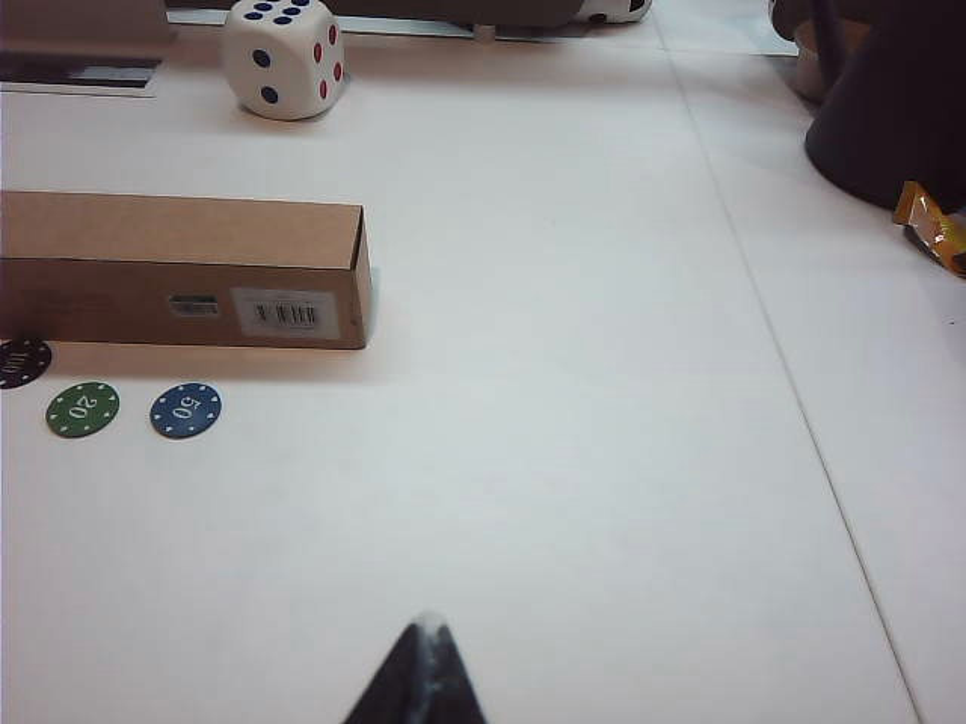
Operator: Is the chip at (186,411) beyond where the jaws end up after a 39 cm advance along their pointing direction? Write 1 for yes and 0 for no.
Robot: 0
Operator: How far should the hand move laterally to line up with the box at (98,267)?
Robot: Left by 21.9 cm.
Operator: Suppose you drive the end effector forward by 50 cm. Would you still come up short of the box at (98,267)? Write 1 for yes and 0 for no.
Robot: 0
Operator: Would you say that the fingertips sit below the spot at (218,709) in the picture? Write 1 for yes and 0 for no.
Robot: 0.
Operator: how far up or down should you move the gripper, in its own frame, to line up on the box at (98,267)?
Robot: Down by 7.8 cm.
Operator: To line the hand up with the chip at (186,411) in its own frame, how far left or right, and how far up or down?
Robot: Left by 17.4 cm, down by 15.2 cm.
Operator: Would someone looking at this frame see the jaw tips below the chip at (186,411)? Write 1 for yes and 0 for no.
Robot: 1.
